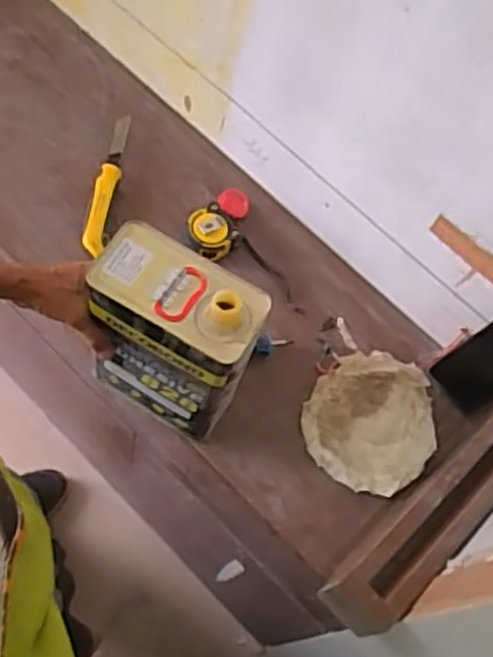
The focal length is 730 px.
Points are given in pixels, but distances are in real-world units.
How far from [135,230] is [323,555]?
0.441m

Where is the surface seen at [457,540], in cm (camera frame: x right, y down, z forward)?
(22.9, 23.3, 80.4)

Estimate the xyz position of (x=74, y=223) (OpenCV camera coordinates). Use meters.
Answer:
(-0.237, -0.142, 1.004)

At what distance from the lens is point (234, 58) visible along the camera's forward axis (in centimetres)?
98.8

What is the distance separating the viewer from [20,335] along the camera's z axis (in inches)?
48.23

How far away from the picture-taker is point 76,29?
3.861 ft

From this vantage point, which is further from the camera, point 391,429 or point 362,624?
point 391,429

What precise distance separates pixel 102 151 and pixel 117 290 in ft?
1.411

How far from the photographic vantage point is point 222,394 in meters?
0.771

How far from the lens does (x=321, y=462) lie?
2.998 ft

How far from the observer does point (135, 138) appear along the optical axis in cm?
108.9

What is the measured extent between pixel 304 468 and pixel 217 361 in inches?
11.12

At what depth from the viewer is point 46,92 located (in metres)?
1.109

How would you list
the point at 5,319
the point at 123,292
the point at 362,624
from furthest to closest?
the point at 5,319 > the point at 362,624 > the point at 123,292

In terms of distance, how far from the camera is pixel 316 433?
0.924 m

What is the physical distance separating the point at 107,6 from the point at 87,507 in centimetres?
96.6

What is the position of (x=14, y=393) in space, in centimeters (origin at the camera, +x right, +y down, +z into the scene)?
(-53.5, 15.3, 165.2)

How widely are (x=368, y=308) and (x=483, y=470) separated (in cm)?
27.1

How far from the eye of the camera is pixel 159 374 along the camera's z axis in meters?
0.779

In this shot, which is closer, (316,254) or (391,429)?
(391,429)

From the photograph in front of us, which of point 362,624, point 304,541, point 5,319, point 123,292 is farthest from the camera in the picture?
point 5,319

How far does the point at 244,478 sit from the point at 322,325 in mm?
241

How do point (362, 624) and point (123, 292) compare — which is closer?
point (123, 292)
